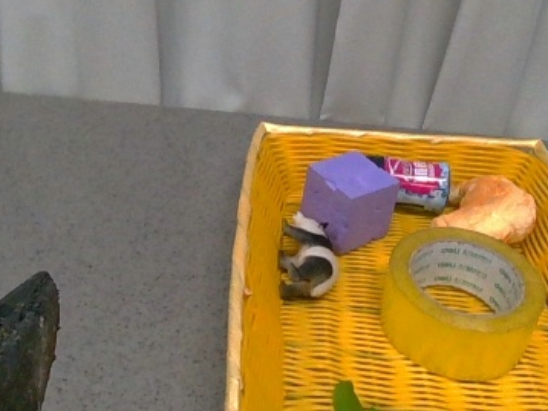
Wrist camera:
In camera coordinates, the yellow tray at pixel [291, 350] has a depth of 17 in.
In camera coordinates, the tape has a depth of 16 in.
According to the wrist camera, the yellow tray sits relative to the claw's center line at 10 in down.
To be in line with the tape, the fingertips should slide 5 in right.
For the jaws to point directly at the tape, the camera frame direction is down.
